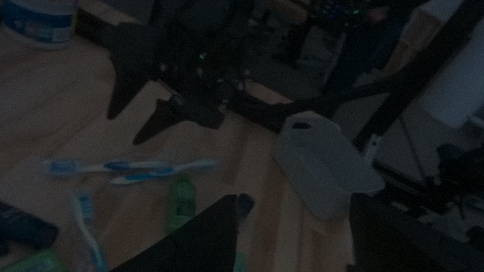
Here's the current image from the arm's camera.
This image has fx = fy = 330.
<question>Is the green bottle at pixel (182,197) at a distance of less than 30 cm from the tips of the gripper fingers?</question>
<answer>No.</answer>
